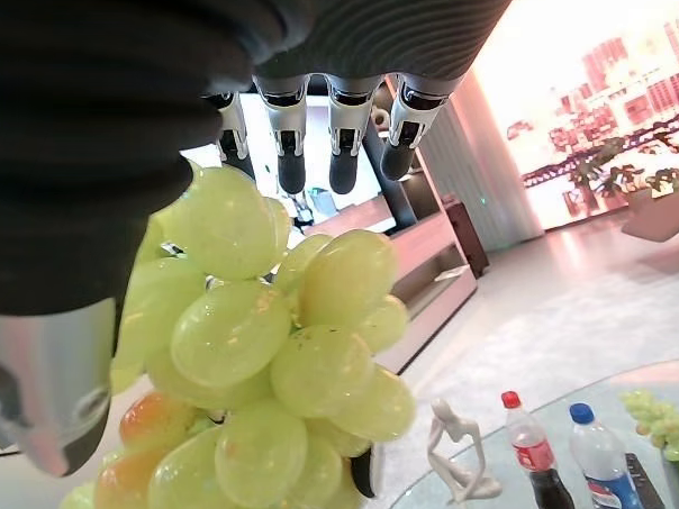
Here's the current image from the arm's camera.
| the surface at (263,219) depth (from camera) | 10.0 cm |
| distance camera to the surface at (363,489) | 11.9 cm |
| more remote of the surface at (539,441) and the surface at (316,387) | The surface at (539,441) |
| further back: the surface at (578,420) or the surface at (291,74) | The surface at (578,420) |
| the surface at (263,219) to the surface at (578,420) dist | 60.1 cm |
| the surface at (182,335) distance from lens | 8.9 cm |
